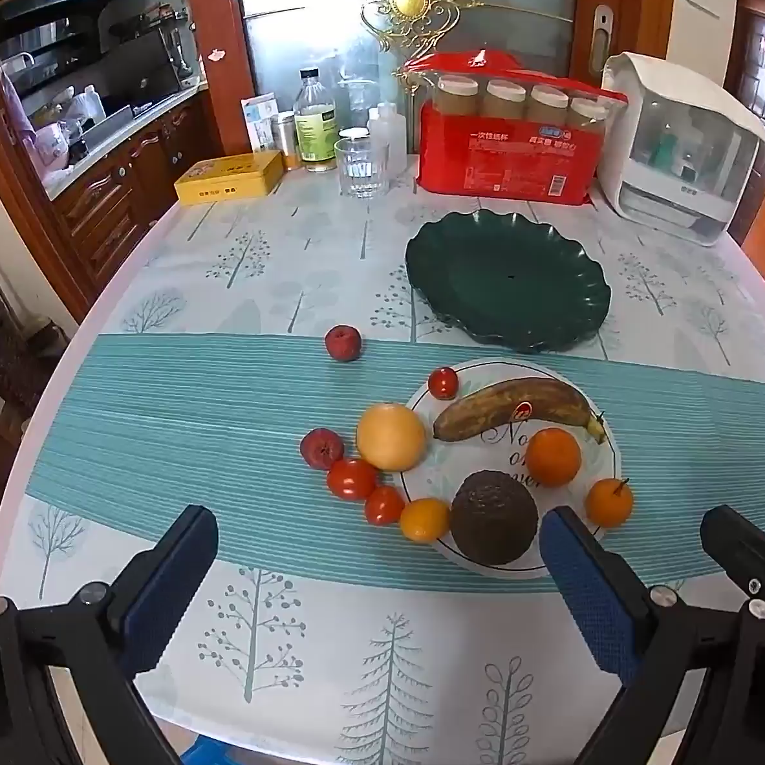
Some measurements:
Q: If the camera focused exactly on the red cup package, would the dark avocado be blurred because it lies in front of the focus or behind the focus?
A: In front of the focus
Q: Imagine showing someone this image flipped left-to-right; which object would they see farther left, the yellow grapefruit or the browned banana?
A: The browned banana
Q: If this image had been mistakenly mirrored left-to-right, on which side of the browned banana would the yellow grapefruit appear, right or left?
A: Right
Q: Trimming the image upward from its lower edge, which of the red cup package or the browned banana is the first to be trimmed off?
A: The browned banana
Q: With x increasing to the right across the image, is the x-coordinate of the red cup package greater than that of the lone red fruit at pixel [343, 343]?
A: Yes
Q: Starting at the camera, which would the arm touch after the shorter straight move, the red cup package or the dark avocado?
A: The dark avocado
